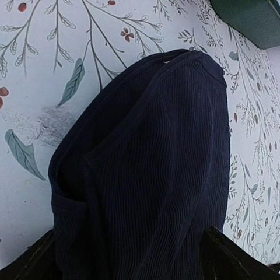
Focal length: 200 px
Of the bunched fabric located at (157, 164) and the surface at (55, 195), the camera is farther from the bunched fabric located at (157, 164).
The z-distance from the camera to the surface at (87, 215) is 9.1 cm.
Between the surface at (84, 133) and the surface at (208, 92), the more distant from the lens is the surface at (208, 92).
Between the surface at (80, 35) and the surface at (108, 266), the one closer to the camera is the surface at (108, 266).
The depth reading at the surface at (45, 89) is 9.9 cm.
